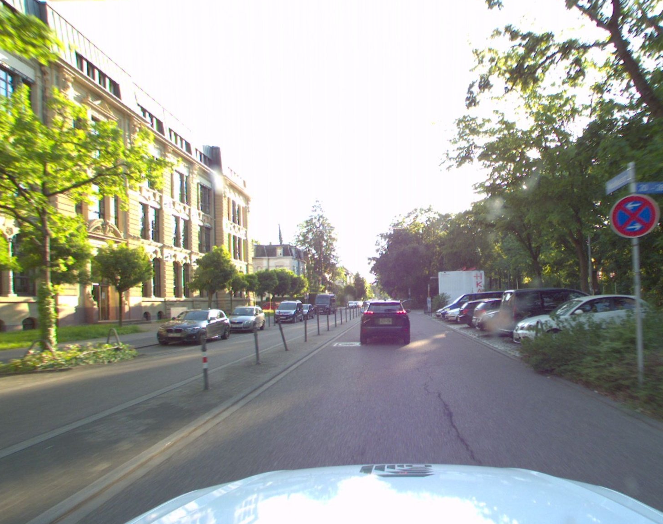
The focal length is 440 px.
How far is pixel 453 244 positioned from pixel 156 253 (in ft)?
103

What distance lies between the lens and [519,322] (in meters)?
12.5

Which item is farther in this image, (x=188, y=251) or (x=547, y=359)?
(x=188, y=251)

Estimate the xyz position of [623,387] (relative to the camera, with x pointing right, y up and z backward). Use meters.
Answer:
(4.41, -1.86, -5.98)

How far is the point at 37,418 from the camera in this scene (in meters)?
6.69

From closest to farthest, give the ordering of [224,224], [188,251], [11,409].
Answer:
[11,409] → [188,251] → [224,224]

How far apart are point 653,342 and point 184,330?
16.3 meters

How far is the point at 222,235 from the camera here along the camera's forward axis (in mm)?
54850

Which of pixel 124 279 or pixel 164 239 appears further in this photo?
pixel 164 239

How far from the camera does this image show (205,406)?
656 centimetres

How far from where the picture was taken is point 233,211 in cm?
6018

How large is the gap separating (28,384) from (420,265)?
62.3 m

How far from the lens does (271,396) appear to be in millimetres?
7223

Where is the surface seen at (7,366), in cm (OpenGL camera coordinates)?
(-810, -267, -1221)

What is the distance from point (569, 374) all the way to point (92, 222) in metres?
32.8

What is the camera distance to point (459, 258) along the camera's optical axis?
162 ft

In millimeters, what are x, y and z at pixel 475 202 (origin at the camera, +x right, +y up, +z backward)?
(6933, 2789, -20537)

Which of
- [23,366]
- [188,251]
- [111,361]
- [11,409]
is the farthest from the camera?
[188,251]

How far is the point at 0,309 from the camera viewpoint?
1016 inches

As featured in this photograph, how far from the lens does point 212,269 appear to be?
37272 mm

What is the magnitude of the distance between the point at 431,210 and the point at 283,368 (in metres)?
69.7

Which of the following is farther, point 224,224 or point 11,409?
point 224,224

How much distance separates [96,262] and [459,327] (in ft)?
67.1
